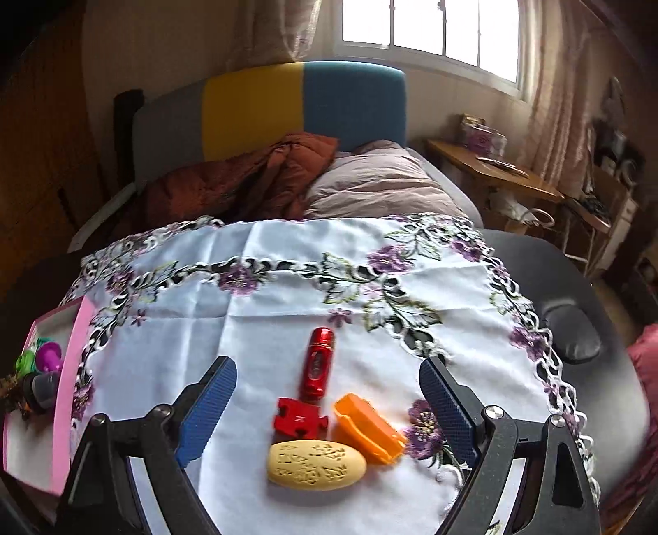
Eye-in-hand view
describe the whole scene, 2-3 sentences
A gripper with blue pads is open over a surface covered by a white cloth with purple flower trim, where red, orange and yellow items sit together. A pink-edged box with small items is off to the left. Behind is a bed with a grey, yellow and blue headboard under a bright window, with a wooden desk to the right.
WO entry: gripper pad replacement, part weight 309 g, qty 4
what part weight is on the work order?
309 g
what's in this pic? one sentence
A two-jawed gripper reaches over a white floral-edged cloth holding a few small colorful objects, with a bed and a window behind.
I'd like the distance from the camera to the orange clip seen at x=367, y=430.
The depth is 173 mm.
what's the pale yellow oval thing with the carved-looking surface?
It's a smooth oval block with a patterned top, possibly a bar of soap.
